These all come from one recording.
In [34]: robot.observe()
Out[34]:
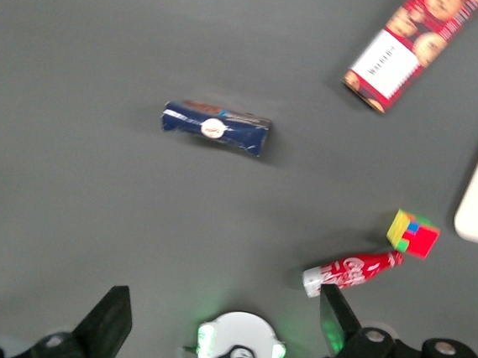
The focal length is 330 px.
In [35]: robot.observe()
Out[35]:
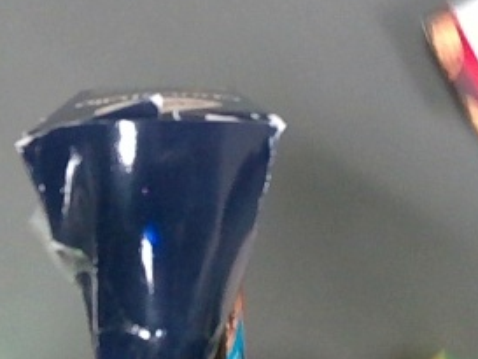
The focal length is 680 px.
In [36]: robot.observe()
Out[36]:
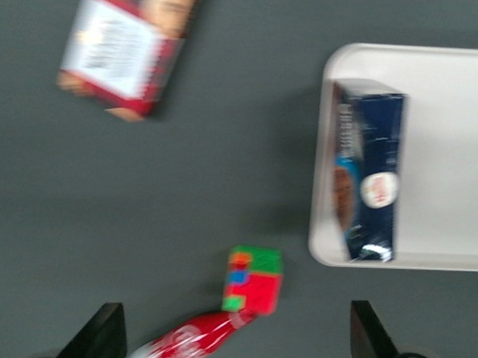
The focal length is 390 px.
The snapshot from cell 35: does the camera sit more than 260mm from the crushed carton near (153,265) no
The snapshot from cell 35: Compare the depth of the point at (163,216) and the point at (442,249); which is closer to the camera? the point at (163,216)
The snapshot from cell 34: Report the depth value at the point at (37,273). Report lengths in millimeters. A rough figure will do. 658mm
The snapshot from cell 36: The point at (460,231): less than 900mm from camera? yes
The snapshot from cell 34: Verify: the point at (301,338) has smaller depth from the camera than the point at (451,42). no
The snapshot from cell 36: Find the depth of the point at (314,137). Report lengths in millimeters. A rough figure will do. 410mm
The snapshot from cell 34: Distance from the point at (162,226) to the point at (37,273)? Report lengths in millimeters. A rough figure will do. 290mm
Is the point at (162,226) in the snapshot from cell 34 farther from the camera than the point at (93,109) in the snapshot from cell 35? yes
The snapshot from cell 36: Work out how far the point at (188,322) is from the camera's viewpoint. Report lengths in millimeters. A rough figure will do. 466mm
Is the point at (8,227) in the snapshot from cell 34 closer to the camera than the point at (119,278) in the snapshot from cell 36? no
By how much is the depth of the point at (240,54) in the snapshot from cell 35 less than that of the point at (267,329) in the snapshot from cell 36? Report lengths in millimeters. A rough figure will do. 77mm
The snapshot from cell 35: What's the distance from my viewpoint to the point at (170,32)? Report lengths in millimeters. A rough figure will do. 406mm
